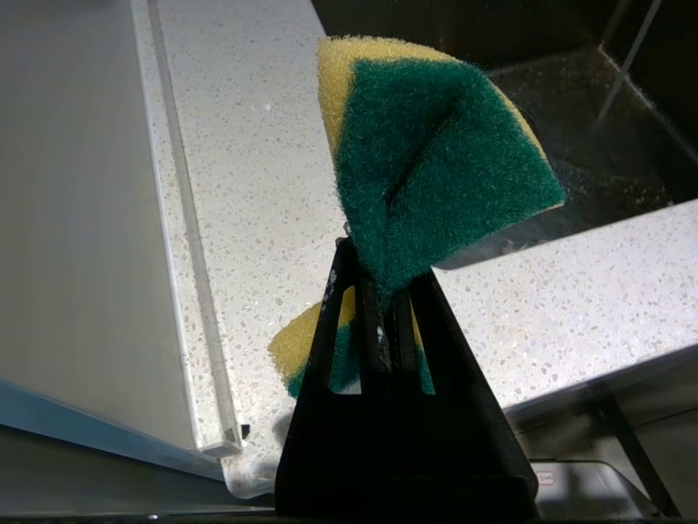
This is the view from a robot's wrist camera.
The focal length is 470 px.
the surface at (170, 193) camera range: 32.2 centimeters
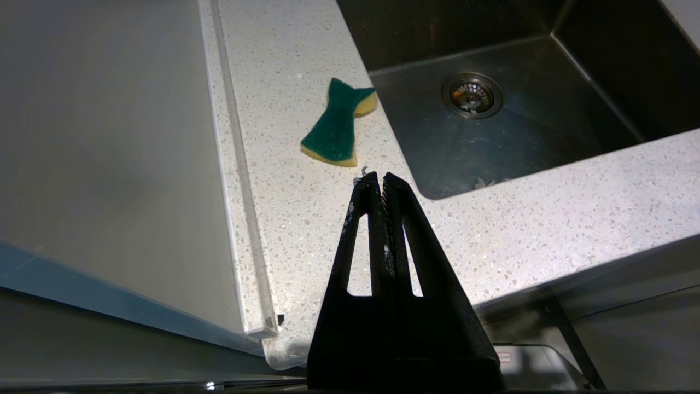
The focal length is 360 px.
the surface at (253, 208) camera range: 33.6 centimeters
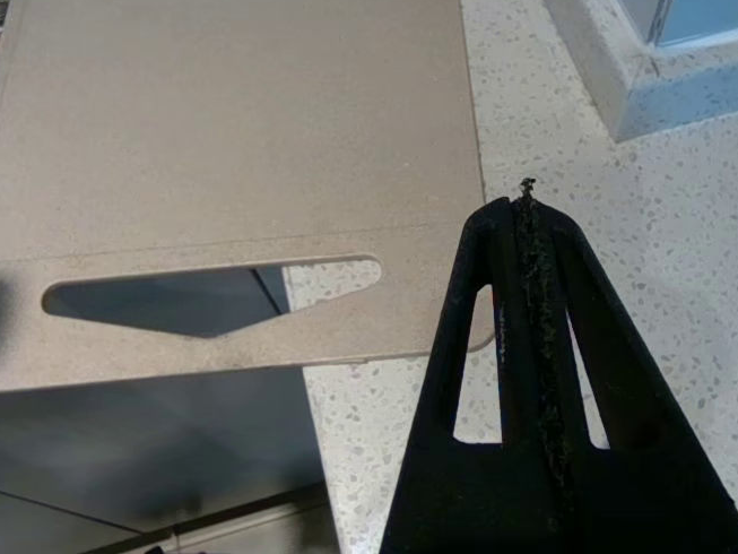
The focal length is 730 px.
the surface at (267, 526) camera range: 107.6 centimeters
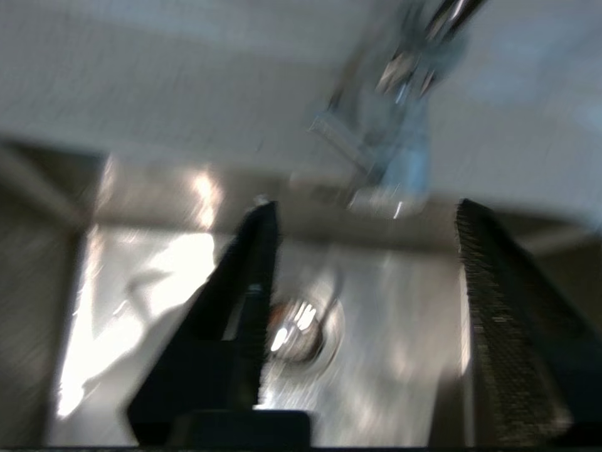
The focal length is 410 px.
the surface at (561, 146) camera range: 34.8 centimeters
